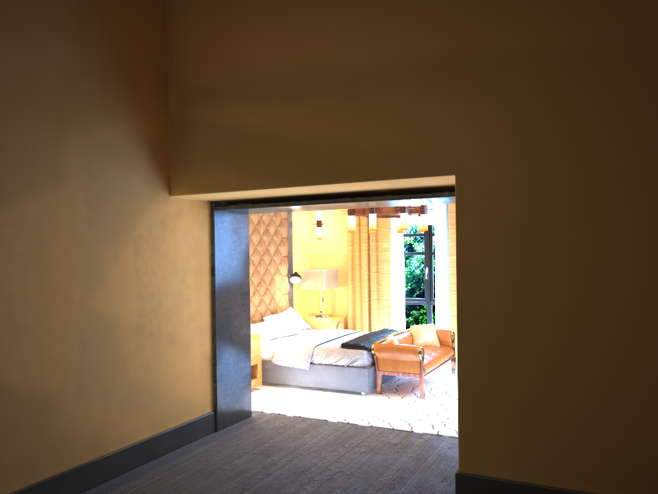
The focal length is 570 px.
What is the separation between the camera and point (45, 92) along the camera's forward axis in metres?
3.85

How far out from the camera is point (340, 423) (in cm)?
566

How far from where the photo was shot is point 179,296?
5034 mm

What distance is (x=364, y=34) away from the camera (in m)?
4.11

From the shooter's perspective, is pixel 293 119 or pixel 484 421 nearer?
pixel 484 421

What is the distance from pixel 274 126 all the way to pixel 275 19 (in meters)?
0.83

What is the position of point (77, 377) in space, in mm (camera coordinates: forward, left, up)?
(4065, 1795, -843)

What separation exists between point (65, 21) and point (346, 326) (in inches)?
253

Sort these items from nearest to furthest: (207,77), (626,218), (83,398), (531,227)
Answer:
(626,218)
(531,227)
(83,398)
(207,77)

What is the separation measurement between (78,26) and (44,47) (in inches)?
14.2

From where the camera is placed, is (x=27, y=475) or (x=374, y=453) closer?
(x=27, y=475)

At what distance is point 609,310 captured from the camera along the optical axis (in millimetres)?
3432

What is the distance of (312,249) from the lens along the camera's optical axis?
9.77 meters

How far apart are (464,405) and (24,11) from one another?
12.8ft

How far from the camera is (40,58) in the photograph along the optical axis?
3820mm

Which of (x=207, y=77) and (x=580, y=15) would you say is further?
(x=207, y=77)

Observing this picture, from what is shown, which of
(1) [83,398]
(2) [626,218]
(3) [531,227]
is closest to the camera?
(2) [626,218]

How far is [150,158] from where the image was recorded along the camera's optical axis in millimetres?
4731

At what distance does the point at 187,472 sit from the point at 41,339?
1522mm

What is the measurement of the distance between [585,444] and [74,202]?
12.3 feet

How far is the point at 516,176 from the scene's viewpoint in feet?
12.0

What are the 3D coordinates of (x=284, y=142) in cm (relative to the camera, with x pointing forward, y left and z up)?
(442, 34, 90)

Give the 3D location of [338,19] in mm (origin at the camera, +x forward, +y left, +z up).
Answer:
(4206, -69, 1765)
